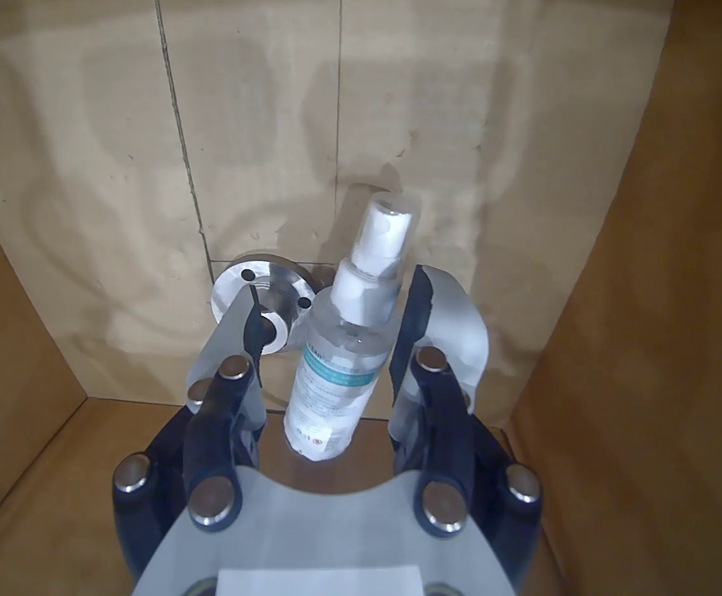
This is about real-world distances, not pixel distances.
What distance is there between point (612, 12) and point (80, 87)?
0.682ft

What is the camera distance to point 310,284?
0.154 metres

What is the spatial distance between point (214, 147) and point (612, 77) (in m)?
0.161

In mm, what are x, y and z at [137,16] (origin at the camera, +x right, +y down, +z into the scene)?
(-84, -106, 100)

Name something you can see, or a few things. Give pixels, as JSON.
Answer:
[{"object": "clear spray bottle", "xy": [346, 343]}, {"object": "round metal flange", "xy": [263, 299]}]

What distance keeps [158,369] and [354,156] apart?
182 millimetres

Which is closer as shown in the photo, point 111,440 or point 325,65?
point 325,65

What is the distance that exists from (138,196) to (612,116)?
0.688 ft

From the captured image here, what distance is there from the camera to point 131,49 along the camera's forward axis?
0.105m

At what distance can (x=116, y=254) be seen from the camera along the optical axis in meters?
0.150

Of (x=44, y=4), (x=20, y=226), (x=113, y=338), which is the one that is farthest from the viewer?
(x=113, y=338)

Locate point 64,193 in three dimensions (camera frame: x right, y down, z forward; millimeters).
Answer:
(-145, -51, 132)

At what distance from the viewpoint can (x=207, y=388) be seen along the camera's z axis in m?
0.084

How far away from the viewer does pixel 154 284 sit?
0.161m

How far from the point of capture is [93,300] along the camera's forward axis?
0.538 feet

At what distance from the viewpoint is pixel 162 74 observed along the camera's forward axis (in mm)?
111

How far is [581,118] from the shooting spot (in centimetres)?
12.2

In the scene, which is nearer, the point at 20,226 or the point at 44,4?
the point at 44,4
